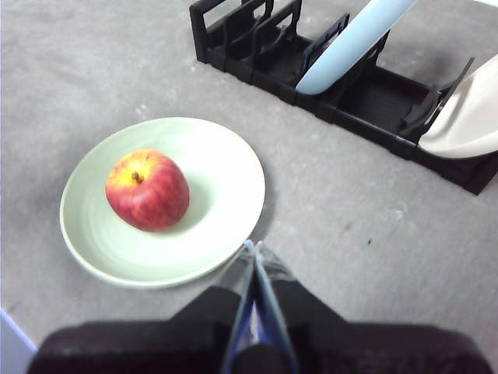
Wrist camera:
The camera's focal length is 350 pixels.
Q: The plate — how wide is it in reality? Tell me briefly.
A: 19.7 cm wide.
